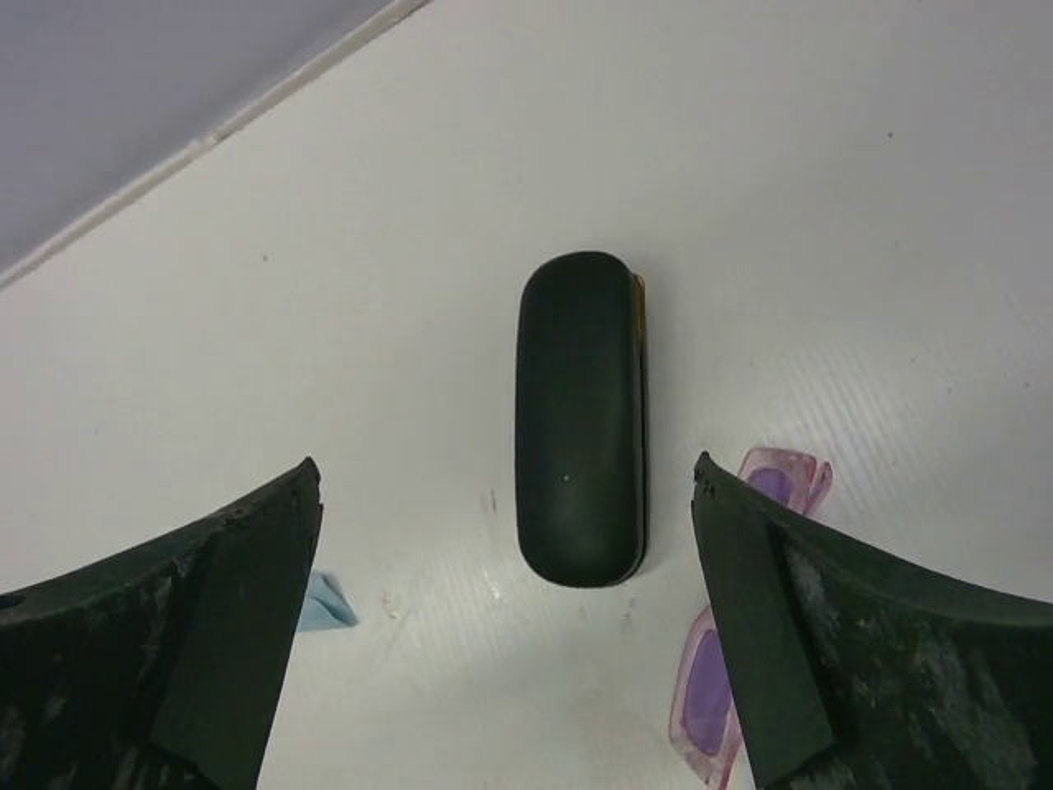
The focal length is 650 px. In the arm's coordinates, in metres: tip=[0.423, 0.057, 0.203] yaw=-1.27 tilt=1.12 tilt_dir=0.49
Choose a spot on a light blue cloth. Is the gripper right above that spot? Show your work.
Light blue cloth: pixel (323, 613)
Going straight down, the gripper lands at: (643, 511)
Error right in the picture: about -0.189 m
Error up in the picture: about -0.051 m
Picture right, in the arm's axes = (cos(yaw), sin(yaw)) = (cos(-1.27), sin(-1.27)) = (0.296, -0.955)
Picture up, in the arm's axes = (-sin(yaw), cos(yaw)) = (0.955, 0.296)
Move = error right * picture right + error up * picture up = -0.189 * (0.296, -0.955) + (-0.051) * (0.955, 0.296) = (-0.105, 0.165) m
Target = tip + move = (0.423, 0.057) + (-0.105, 0.165) = (0.318, 0.222) m
Distance to move = sqrt((-0.105)^2 + 0.165^2) = 0.196 m
Lined up (within 0.02 m)? 0.196 >= 0.02, so no
